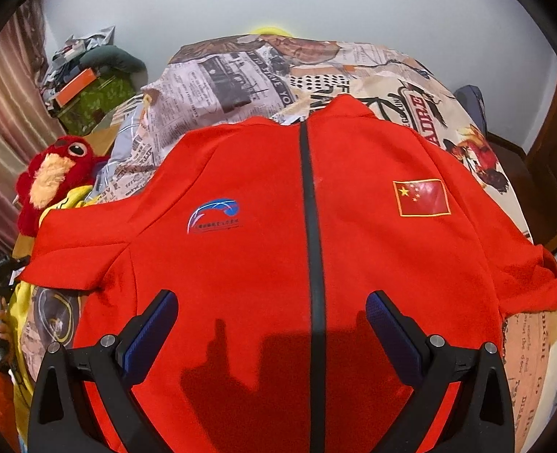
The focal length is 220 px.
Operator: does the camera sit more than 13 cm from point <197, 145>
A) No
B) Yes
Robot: B)
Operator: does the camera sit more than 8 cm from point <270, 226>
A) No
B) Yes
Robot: B)
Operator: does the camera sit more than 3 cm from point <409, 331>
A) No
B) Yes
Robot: B)
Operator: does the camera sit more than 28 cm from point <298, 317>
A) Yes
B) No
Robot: B)
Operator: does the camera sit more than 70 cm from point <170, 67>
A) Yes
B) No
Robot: B)
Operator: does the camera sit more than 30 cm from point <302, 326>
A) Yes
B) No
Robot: B)
